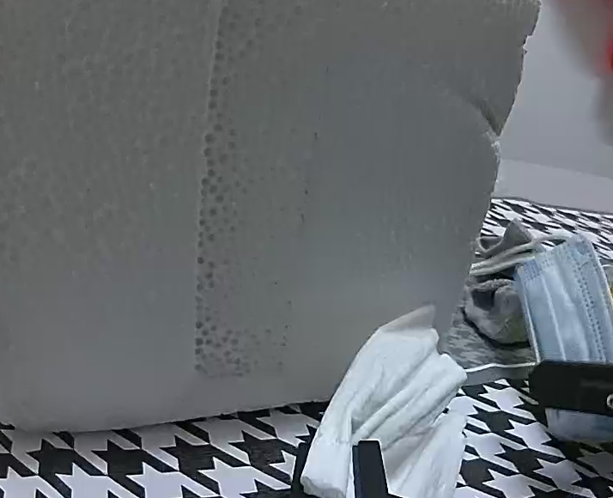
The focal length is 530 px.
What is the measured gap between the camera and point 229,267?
6.08 inches

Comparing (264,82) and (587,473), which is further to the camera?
(587,473)

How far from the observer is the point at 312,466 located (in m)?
0.098

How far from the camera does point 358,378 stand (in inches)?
5.68

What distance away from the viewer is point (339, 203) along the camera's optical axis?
0.158 meters

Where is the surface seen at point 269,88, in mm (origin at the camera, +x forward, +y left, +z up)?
(134, 10, 42)

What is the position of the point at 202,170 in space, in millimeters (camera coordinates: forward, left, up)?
(138, 28, 21)

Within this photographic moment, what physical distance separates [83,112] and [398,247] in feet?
0.351

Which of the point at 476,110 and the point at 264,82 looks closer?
the point at 264,82

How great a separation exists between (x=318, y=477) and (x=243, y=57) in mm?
100

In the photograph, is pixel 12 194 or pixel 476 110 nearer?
pixel 12 194

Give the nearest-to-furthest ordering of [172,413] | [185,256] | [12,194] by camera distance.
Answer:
[12,194], [185,256], [172,413]

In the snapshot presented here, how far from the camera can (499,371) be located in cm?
23.4

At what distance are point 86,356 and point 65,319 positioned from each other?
1.5 centimetres

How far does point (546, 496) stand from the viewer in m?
0.165

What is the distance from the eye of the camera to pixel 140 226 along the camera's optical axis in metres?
0.139

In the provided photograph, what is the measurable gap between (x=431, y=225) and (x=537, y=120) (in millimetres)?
1517

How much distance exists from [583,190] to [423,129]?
1.777ft

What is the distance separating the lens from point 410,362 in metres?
0.164

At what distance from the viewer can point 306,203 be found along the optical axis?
154mm

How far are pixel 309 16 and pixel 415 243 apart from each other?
0.083m

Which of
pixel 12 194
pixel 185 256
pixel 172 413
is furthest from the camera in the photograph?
pixel 172 413

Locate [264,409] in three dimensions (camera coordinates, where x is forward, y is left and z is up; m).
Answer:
(0.194, 0.016, -0.061)
